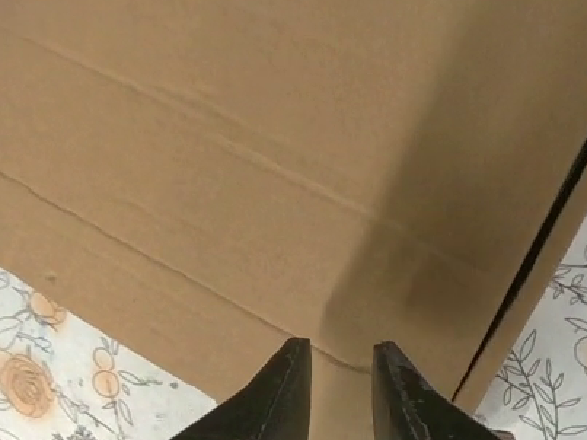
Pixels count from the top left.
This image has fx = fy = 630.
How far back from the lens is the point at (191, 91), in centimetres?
17.7 cm.
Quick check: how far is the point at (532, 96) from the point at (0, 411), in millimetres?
248 mm.
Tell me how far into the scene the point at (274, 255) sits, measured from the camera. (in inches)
6.7 in.
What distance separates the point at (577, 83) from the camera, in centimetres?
13.6 cm.
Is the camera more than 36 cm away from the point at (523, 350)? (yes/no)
No.
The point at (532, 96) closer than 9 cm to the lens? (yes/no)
No.
